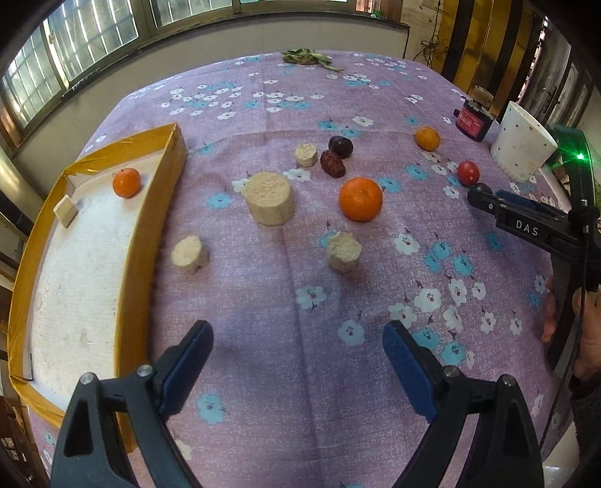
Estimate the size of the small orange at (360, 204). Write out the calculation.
Physical size ≈ 3.5 cm
Opposite edges: (360, 177), (360, 222)
Size in pixels = 222 - 177 = 45 px
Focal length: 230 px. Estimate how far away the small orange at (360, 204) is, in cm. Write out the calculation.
Distance from the camera = focal length · physical size / size in pixels = 230 · 3.5 / 45 = 17.9 cm
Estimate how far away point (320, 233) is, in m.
0.180
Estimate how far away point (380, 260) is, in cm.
16.9
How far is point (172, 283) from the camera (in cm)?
16.4
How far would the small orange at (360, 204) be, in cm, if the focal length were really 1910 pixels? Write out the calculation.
Distance from the camera = focal length · physical size / size in pixels = 1910 · 3.5 / 45 = 148.6 cm
